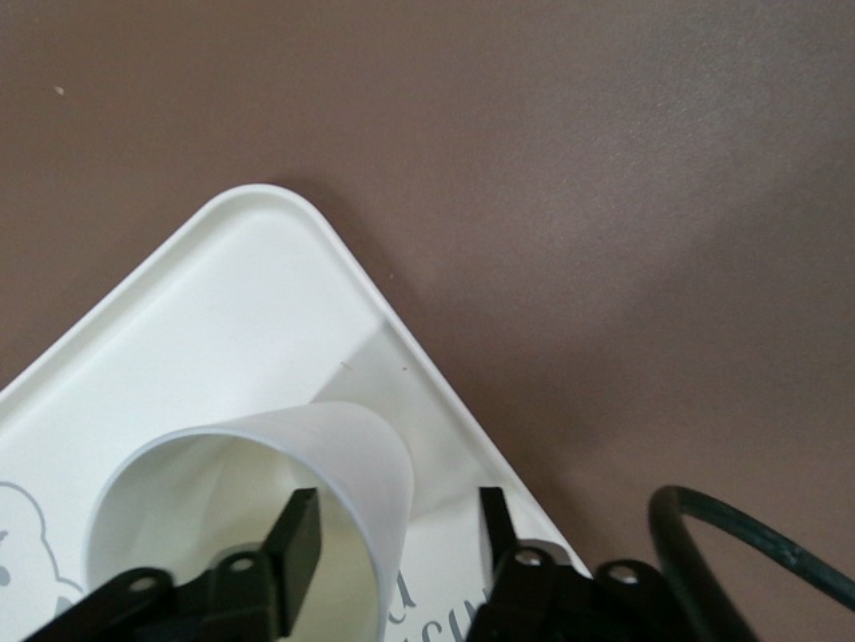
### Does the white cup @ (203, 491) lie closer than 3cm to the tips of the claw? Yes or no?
No.

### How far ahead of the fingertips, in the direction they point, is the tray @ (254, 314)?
Roughly 4.8cm.

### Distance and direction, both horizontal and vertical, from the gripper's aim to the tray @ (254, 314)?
Jog 5.8cm left and 5.8cm up.

